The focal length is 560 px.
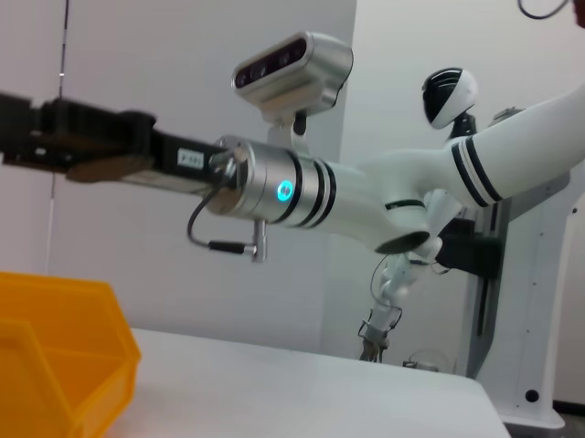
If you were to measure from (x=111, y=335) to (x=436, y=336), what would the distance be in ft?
6.335

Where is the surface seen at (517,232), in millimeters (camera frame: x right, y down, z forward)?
(764, 36, 1853)

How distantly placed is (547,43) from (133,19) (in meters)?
2.125

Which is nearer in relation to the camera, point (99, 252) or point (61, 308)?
point (61, 308)

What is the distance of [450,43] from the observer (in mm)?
2407

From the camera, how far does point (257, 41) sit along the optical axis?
0.757 meters

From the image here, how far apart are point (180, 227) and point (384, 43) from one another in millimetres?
1901

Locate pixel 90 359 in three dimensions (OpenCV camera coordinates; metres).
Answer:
(-0.164, 0.116, 0.470)

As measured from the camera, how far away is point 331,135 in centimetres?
76.1

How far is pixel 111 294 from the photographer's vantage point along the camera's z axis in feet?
1.567

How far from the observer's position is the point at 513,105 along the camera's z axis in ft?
7.970

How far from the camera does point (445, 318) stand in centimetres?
220.7

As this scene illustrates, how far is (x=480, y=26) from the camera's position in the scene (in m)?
2.391

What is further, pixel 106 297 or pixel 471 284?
pixel 471 284

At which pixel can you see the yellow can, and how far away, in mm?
(55, 356), 472 mm

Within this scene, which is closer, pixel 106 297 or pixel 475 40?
pixel 106 297

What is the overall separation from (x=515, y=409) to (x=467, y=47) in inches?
57.97

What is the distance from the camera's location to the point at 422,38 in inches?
94.89
